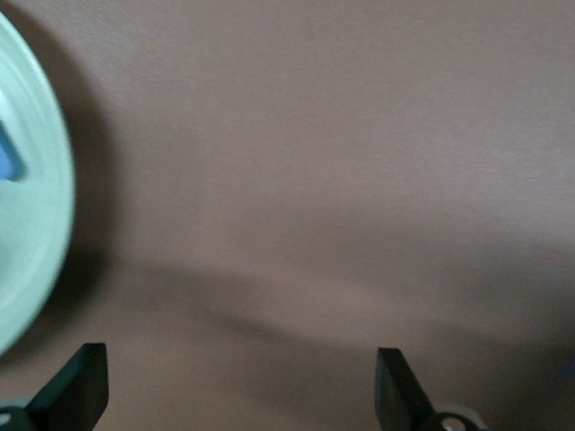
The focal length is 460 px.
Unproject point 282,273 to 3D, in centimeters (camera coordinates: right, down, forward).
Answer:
(-0.3, 2.8, 22.5)

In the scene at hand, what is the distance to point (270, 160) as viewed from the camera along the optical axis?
0.216 m

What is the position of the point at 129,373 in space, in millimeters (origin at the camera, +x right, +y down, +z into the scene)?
(-80, 80, 230)

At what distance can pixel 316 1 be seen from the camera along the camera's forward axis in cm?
20.6

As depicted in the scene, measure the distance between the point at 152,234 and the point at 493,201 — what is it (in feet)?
0.541

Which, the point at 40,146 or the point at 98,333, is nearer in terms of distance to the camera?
the point at 40,146

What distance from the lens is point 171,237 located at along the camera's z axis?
0.220 m

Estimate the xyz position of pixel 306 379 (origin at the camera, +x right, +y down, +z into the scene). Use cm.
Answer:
(1.0, 8.3, 23.4)

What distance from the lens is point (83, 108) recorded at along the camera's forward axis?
20.9 centimetres

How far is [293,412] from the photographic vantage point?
0.776 feet

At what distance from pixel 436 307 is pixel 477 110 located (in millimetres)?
98

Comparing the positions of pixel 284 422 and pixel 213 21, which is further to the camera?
pixel 284 422

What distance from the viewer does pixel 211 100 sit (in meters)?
0.211

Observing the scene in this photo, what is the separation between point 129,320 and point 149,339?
0.045 feet

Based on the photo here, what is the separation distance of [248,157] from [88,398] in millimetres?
121

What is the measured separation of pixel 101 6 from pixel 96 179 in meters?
0.080

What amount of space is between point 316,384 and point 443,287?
8.0cm

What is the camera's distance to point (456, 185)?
221 millimetres

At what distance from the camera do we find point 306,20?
20.7 cm

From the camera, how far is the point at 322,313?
228 millimetres

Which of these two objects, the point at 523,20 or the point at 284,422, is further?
the point at 284,422
